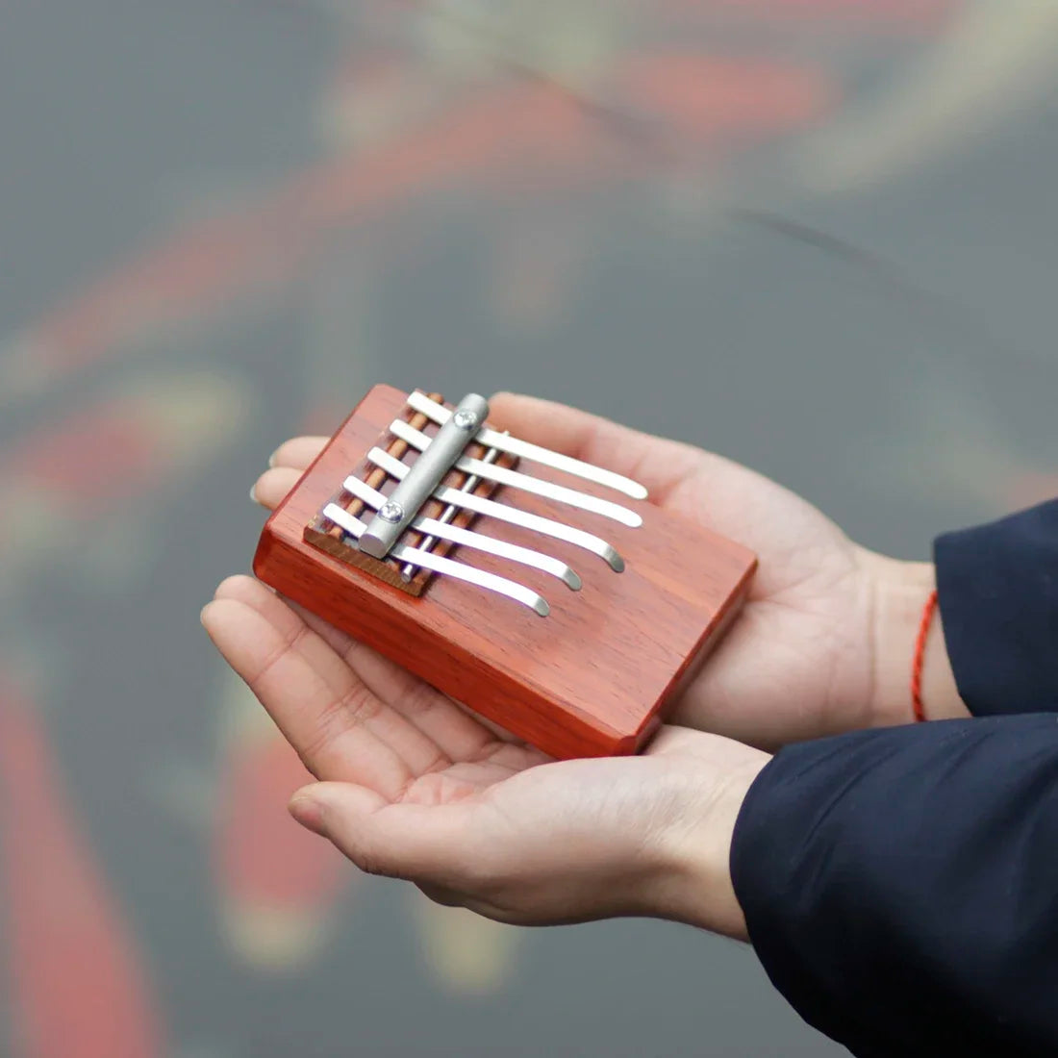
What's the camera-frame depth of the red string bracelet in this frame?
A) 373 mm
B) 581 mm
B
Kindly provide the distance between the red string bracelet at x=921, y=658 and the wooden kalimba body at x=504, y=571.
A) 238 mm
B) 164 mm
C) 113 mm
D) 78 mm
C
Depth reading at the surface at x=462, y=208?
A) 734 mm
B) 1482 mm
A
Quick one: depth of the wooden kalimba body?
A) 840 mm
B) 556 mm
B
